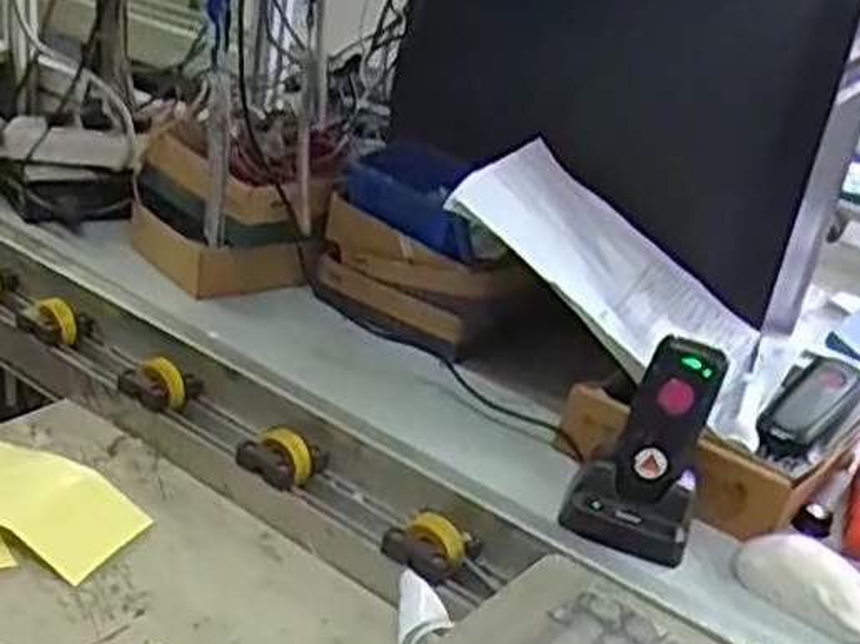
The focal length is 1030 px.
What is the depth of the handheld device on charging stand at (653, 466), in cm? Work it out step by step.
Opposite edges: (686, 338), (616, 550)
Physical size: about 15.5 cm
Size in the image = sqrt((686 - 616)^2 + (550 - 338)^2) = 223 px
Distance = focal length * physical size / size in the image = 1030 * 15.5 / 223 = 71.6 cm
